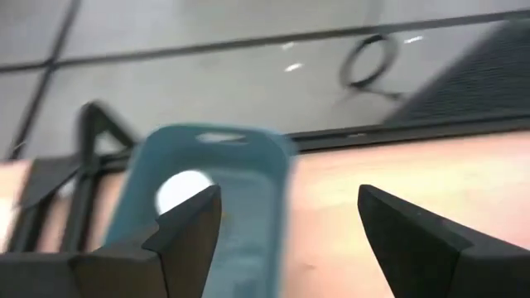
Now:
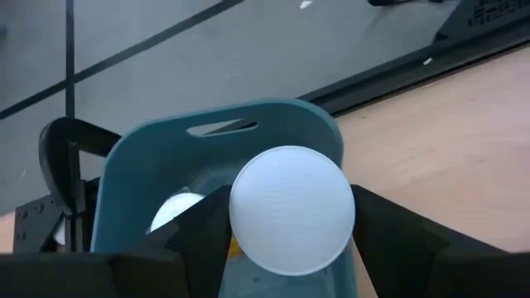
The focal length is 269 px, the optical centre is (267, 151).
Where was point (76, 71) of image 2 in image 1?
[62, 57]
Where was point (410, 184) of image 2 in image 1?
[325, 207]
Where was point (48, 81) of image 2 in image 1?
[27, 57]
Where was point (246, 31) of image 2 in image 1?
[237, 74]
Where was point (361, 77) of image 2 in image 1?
[312, 136]
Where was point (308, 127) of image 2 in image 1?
[273, 154]
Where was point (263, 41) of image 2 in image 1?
[249, 86]
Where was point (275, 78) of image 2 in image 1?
[251, 120]
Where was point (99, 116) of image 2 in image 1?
[71, 105]
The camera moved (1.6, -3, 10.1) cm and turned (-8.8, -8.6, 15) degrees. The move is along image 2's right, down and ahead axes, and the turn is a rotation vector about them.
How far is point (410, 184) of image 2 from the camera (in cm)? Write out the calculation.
In image 1: (325, 207)
Lens distortion: small
Without the rotation = (325, 207) rotated by (8.8, 8.6, -15) degrees = (375, 144)
Disparity in y = 144 − 184 = -40 px
Pixels from centre = 144 − 151 = -7 px
Depth = (focal length × move down − pixels from centre × move ahead) ÷ disparity = (269 × (-3) − (-7) × 10.1) ÷ (-40) = (-807 − (-70.7)) ÷ (-40) = -736.3 ÷ (-40) = 18.4 cm
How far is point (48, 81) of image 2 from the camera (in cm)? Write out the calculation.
In image 1: (27, 57)
Lens distortion: small
Without the rotation = (27, 57) rotated by (8.8, 8.6, -15) degrees = (63, 80)
Disparity in x = 63 − 48 = 15 px
Pixels from centre = 63 − 267 = -204 px
Depth = (focal length × move right − pixels from centre × move ahead) ÷ disparity = (269 × 1.6 − (-204) × 10.1) ÷ 15 = (430.4 − (-2060.4)) ÷ 15 = 2490.8 ÷ 15 = 166.1 cm
